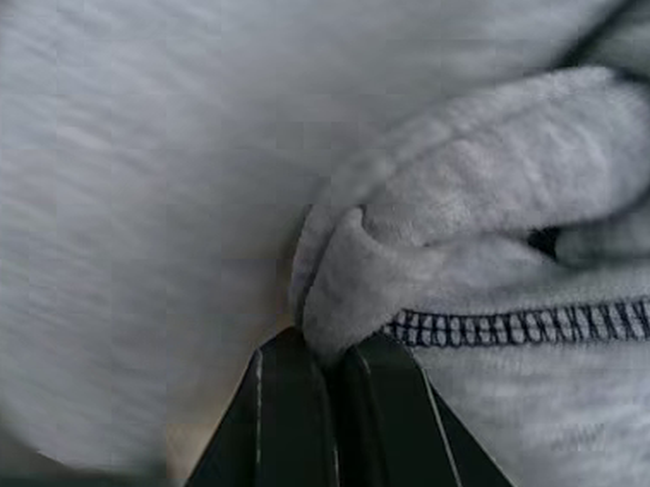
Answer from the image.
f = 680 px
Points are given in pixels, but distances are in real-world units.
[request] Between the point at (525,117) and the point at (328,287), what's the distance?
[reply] 3.0 cm
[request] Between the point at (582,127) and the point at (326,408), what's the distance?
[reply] 4.4 cm
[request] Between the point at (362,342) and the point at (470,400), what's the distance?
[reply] 1.9 cm
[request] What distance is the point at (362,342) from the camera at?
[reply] 7.9 cm
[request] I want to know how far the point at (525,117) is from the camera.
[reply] 8.1 cm
